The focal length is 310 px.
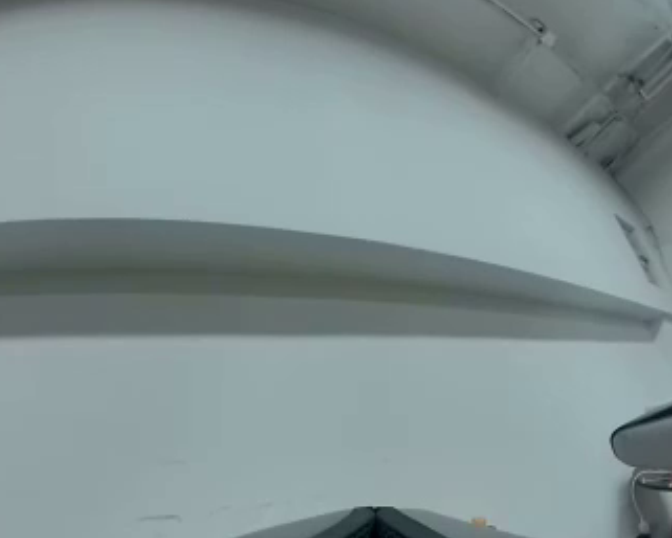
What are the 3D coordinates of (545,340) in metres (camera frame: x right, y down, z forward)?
(0.788, 0.239, 1.015)

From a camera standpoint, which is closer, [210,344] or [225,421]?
[225,421]

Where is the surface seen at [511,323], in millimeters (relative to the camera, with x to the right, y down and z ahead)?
(612, 170, 987)

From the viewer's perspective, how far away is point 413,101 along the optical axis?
4.350 ft

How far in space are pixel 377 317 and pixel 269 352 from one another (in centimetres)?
29.2

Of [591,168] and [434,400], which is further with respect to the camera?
[591,168]

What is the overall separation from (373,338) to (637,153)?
400.8cm

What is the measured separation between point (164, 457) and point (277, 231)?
1.592 ft

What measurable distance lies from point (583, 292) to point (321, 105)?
1258mm

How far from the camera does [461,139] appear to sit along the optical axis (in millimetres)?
1307

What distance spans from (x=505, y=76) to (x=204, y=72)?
2.224 metres

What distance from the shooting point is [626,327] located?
1.413m

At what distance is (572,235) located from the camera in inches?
51.45

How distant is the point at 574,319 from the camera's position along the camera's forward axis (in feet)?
3.875

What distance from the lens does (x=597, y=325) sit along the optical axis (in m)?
1.256

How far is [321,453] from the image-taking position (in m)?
0.554

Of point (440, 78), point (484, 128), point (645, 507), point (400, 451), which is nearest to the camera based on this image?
point (400, 451)

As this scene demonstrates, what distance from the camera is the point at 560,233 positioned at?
124.9 cm

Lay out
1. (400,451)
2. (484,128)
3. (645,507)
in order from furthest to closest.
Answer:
(484,128)
(645,507)
(400,451)

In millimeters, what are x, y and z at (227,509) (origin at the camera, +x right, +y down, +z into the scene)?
(-209, 411, 445)

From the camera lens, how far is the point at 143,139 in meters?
0.683

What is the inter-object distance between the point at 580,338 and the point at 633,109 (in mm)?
2847
